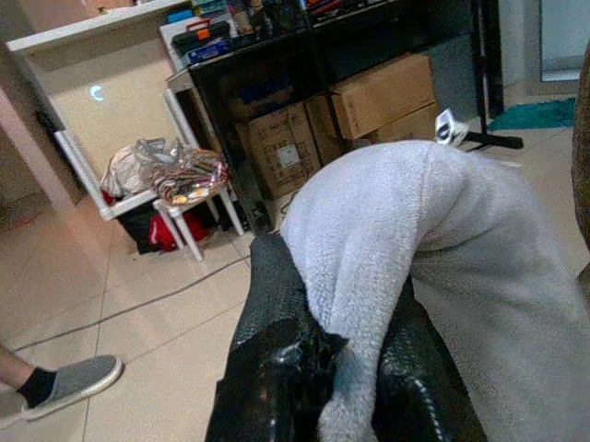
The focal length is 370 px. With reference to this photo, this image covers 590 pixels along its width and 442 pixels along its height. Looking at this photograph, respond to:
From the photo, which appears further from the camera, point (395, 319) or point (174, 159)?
point (174, 159)

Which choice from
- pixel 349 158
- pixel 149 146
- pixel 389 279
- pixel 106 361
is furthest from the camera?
pixel 149 146

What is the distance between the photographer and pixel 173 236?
1.525 m

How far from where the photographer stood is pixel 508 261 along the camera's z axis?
0.331ft

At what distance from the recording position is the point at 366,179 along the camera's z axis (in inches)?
2.95

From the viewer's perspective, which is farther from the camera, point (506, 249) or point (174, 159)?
point (174, 159)

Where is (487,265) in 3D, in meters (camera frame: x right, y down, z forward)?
(0.052, 0.013, 0.102)

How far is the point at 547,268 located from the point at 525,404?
3.9cm

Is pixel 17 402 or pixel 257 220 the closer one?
pixel 17 402

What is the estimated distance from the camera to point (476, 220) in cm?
9.4

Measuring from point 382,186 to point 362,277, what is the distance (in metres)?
0.020

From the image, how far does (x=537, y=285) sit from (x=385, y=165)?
0.207 feet

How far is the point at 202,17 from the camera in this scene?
1589mm

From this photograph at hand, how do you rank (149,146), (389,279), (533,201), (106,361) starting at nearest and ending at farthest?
(389,279) → (533,201) → (106,361) → (149,146)

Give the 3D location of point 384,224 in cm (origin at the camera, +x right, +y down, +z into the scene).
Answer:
(1.6, 0.1, 6.6)

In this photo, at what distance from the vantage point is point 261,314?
0.067 m

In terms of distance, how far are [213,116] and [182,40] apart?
19.62 inches

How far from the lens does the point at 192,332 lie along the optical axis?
41.72 inches

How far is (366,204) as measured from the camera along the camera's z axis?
0.070m

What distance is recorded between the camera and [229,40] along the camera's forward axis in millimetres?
1529

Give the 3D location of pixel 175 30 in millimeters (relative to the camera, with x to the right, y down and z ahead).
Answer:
(-509, -793, 1590)

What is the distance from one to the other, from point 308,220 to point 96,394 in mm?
1139
